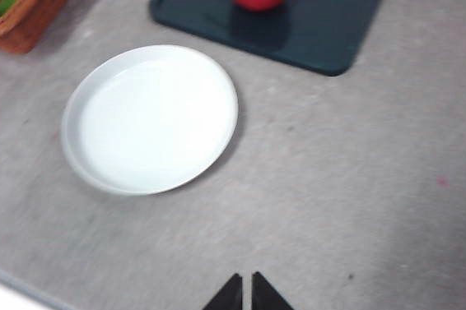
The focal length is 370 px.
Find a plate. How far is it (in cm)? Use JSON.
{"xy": [150, 119], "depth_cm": 41.2}
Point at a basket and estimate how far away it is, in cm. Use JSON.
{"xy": [16, 32], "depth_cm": 42.9}
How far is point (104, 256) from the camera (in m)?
0.359
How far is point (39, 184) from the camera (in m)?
0.395
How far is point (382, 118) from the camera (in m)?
0.398
